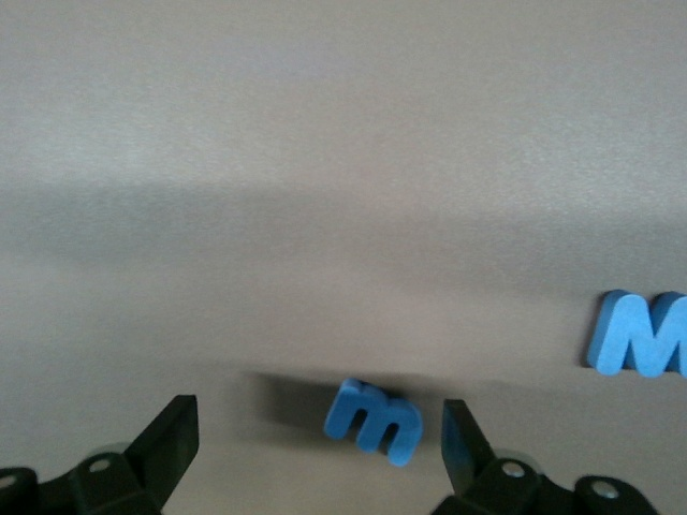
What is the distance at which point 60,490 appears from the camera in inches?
3.99

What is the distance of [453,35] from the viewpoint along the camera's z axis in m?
0.15

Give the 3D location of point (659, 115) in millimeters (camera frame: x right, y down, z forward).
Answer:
(111, -52, 147)

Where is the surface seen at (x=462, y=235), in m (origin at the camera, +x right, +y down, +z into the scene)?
(0.044, -0.010, 0.158)

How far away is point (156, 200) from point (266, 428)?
10.5 centimetres

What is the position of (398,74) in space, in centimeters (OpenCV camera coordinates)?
(1.9, -6.9, 15.2)

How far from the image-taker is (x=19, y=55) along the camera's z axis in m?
0.16

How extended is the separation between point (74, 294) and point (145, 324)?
3.3 centimetres

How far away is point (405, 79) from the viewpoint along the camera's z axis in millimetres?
152

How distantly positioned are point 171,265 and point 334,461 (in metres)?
0.11

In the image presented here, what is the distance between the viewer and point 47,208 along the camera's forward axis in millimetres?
170

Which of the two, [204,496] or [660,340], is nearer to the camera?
[660,340]

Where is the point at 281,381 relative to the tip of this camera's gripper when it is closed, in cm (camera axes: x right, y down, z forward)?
(-1.7, -1.3, 0.8)

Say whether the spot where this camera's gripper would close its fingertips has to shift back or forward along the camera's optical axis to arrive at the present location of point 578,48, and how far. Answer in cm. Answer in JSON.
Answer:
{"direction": "back", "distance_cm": 1.9}

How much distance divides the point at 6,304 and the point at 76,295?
0.107 ft

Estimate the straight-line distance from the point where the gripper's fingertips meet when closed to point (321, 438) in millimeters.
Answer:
16

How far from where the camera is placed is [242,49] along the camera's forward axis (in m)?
0.15

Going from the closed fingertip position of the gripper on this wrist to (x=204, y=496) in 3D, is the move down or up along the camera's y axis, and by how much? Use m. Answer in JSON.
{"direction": "down", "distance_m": 0.041}

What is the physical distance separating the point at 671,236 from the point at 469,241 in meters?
0.07

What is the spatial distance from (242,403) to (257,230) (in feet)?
0.24

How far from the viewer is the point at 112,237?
0.17m

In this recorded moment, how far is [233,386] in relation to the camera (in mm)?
174

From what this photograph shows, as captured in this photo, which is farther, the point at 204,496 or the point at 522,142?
the point at 204,496

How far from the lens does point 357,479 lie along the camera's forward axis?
0.18m

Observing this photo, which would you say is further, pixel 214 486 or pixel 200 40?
pixel 214 486
